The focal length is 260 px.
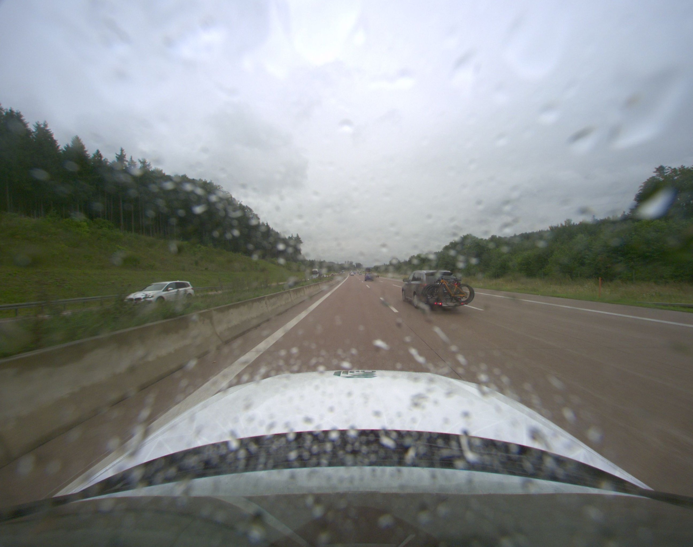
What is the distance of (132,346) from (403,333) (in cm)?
521

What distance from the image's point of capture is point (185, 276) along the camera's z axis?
4613cm

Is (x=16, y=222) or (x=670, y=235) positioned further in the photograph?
(x=16, y=222)

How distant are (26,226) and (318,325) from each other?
47.6m

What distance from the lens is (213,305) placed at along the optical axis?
6.28 m

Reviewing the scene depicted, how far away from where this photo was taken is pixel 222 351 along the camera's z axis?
17.2 ft

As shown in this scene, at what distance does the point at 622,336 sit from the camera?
5.95 m

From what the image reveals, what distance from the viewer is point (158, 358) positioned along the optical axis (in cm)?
404

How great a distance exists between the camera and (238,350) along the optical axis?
5223mm

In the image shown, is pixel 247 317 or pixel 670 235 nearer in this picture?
pixel 247 317

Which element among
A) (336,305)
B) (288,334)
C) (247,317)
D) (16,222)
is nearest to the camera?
(288,334)

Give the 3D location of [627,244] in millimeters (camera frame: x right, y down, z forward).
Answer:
(26418, -2628, 24793)

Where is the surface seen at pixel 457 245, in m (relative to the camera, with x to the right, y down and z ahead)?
(30.59, -7.66, 74.90)

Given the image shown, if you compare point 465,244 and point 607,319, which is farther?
point 465,244

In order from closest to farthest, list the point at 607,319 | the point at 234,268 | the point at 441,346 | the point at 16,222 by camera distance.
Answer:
the point at 441,346 → the point at 607,319 → the point at 16,222 → the point at 234,268

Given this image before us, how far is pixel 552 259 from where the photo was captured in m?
32.6

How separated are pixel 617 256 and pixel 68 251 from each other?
2532 inches

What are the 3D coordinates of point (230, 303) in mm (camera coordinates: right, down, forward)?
(-3194, 818, 6877)

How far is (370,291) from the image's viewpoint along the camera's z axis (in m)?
21.5

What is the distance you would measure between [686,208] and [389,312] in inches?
2817

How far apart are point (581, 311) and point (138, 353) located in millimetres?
13219

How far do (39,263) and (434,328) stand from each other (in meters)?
40.6

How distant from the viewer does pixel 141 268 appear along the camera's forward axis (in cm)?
3951
